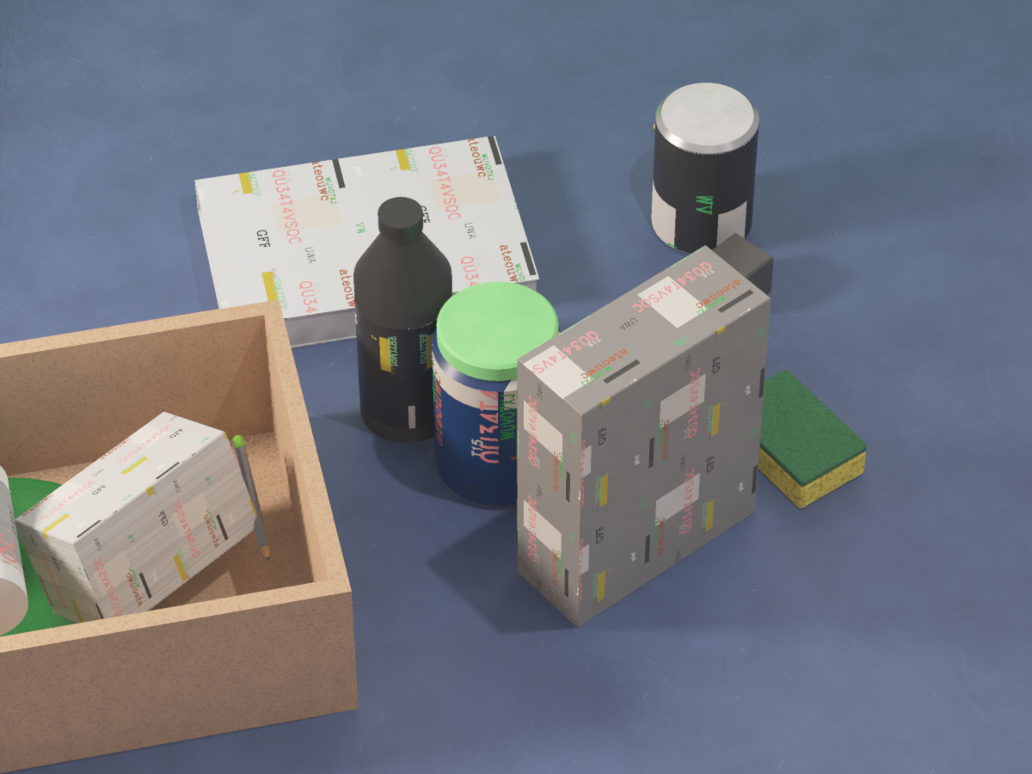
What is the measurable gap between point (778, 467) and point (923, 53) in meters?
0.47

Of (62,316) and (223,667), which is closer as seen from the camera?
(223,667)

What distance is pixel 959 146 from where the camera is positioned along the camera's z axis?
255.0 centimetres

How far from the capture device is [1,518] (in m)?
2.15

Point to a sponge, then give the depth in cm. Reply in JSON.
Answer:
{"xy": [805, 442], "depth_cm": 230.8}

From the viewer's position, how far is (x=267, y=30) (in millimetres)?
2642

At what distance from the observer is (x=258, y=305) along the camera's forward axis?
7.450 ft

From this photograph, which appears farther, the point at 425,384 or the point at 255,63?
the point at 255,63

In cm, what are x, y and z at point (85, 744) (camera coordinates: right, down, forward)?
(-27.4, 22.8, 215.4)

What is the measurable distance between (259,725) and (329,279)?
377 millimetres

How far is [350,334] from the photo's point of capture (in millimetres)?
2414

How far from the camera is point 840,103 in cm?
258.3

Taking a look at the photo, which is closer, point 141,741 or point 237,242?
point 141,741

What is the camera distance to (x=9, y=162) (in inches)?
100.02

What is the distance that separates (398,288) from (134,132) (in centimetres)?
40.3

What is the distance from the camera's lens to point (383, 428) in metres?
2.34

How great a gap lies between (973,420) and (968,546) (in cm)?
11.6

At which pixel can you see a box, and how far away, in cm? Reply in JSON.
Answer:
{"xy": [138, 521], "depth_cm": 216.6}

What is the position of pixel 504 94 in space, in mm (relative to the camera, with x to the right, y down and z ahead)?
(-9, -225, 2591)
